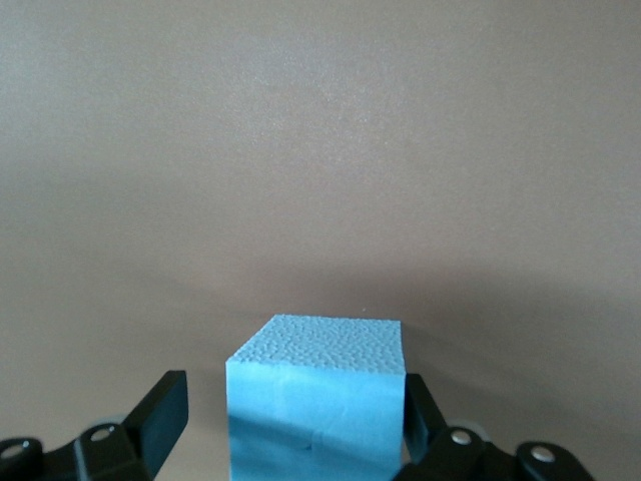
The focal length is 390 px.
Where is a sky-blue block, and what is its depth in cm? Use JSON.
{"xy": [316, 383], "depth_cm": 12.3}
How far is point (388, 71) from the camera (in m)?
0.161
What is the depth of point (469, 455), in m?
0.099
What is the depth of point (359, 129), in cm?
16.5
